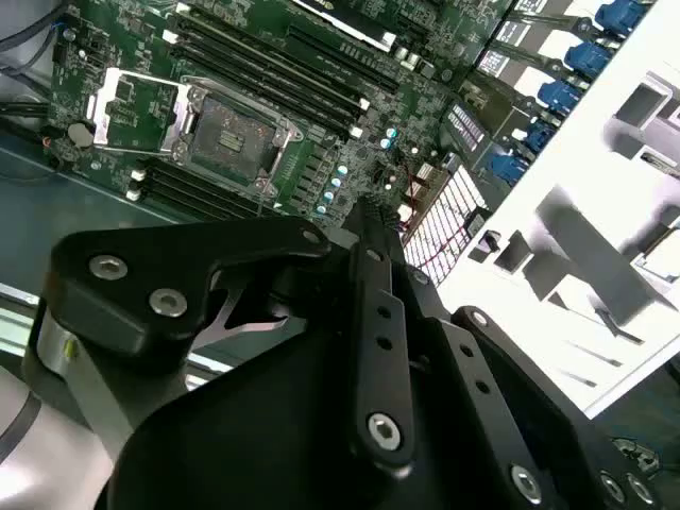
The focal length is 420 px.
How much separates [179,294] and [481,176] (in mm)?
206

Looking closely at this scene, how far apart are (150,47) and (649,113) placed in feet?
1.21

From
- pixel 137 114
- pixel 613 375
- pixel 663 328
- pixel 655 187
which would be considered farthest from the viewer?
pixel 613 375

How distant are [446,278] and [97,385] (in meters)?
0.19

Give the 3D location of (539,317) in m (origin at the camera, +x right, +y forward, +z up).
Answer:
(0.220, 0.458, -0.070)

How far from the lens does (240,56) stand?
311 mm

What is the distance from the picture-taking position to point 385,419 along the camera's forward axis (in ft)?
0.21

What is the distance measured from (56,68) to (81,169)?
8.2 centimetres

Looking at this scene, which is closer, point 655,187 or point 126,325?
point 126,325

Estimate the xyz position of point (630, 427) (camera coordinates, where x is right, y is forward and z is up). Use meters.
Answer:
(1.257, 1.791, -0.752)

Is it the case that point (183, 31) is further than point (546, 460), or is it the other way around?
point (183, 31)

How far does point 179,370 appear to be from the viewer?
2.95 inches

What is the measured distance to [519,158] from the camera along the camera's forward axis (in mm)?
222

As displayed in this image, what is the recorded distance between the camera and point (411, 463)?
0.06 metres

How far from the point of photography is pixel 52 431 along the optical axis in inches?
15.49

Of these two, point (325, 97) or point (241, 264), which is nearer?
point (241, 264)

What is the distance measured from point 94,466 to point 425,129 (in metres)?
0.43

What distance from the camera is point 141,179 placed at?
1.145 ft

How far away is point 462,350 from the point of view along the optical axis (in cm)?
9.6

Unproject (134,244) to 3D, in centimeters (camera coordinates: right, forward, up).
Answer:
(-3.9, 8.1, 0.2)

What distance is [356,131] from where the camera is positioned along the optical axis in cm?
32.0

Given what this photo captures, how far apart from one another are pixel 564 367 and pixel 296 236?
496mm

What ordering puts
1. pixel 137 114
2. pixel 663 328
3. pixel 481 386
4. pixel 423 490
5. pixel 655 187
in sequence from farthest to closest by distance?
pixel 663 328
pixel 655 187
pixel 137 114
pixel 481 386
pixel 423 490
